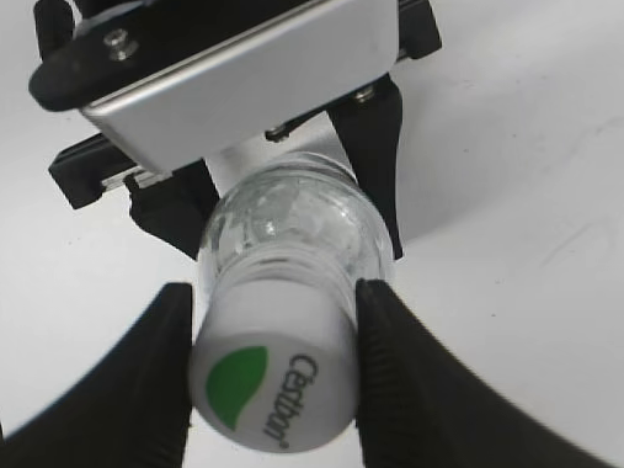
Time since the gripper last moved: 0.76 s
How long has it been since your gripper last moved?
0.76 s
Please report the distance between the lens and the spot at (x=195, y=94).
123 mm
Would the spot at (x=556, y=254) be more than 200 mm from the camera in this shot? True or false?
True
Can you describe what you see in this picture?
A clear bottle with a white cap bearing a green leaf logo points toward you between black gripper fingers, with a black and white gripper mechanism behind it and a pale surface in the background.
which one closer to camera, the point at (x=271, y=398) or the spot at (x=107, y=258)?
The point at (x=271, y=398)
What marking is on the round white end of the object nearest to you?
A green leaf shape and the word "Cestbon"
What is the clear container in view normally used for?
It is a bottle, normally used for holding drinking water.
